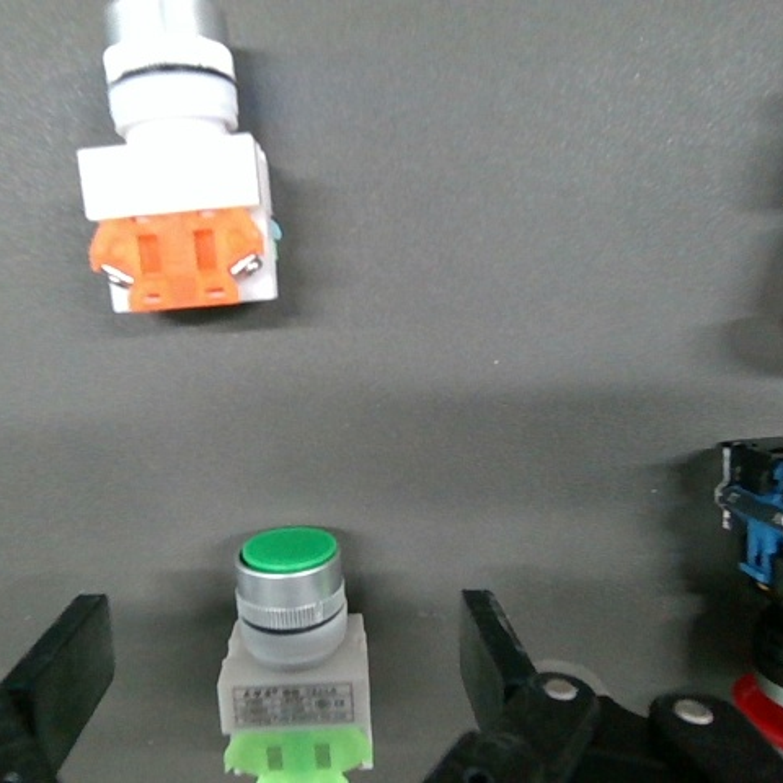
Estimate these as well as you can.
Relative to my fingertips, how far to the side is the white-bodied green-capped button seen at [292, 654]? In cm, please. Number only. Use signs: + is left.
-0.2

